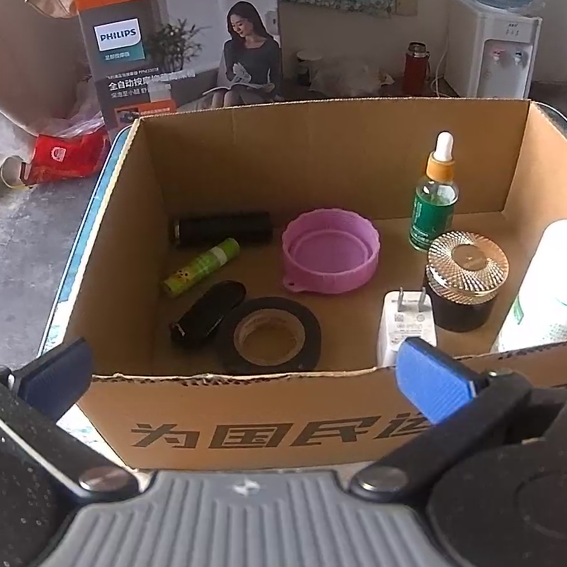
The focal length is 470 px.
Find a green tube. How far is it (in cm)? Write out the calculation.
Position in the image: (201, 266)
Opposite edges: (166, 292), (237, 242)
Size in pixels = sqrt((237 - 166)^2 + (292 - 242)^2) = 87 px
Actual size ≈ 6.9 cm
Depth = focal length * actual size / size in pixels = 470 * 6.9 / 87 = 37.3 cm
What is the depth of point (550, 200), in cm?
31.3
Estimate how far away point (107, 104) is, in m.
1.093
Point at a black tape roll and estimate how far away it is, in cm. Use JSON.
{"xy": [269, 335], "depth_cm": 31.6}
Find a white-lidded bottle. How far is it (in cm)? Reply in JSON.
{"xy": [564, 287], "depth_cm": 19.8}
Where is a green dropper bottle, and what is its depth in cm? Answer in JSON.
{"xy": [435, 195], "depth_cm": 33.4}
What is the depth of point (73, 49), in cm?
152.7
